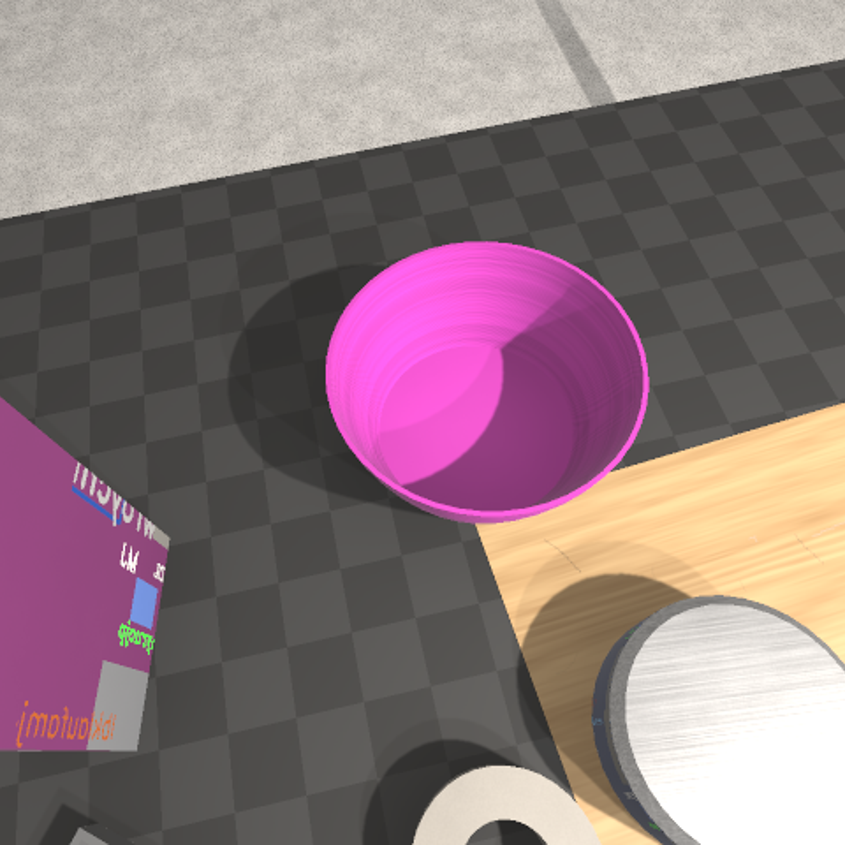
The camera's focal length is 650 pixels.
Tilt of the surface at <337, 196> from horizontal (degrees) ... 0 deg
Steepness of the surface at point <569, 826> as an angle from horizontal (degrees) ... 0 deg
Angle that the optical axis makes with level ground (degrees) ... 63 deg
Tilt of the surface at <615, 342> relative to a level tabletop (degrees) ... 77 deg
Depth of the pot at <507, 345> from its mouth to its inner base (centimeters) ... 5.3 centimeters
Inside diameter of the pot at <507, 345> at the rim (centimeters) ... 11.6 centimeters
